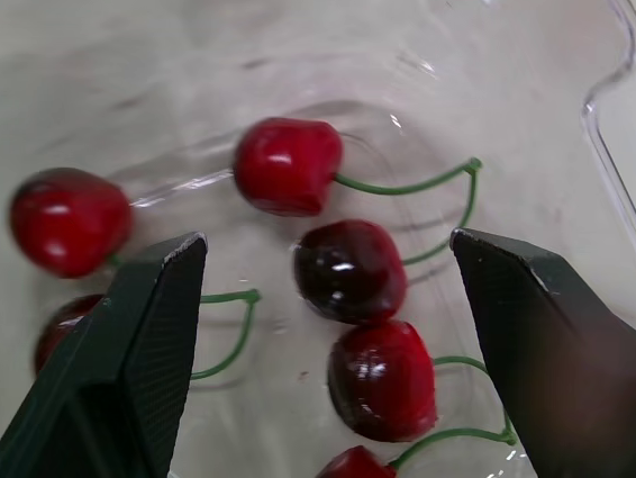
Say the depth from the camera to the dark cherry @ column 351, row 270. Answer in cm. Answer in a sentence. In this image, the depth of the dark cherry @ column 351, row 270 is roughly 11.6cm.
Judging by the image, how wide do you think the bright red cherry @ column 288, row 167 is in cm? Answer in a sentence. The bright red cherry @ column 288, row 167 is approximately 3.1cm in width.
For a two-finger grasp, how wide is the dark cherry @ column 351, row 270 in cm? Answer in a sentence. In reality, the dark cherry @ column 351, row 270 is 3.0cm wide.
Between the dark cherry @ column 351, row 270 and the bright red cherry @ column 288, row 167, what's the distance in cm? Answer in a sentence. Between the dark cherry @ column 351, row 270 and the bright red cherry @ column 288, row 167, the distance is 3.3cm.
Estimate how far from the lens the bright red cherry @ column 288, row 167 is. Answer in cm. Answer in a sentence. The bright red cherry @ column 288, row 167 lies at roughly 12.3cm from the camera.
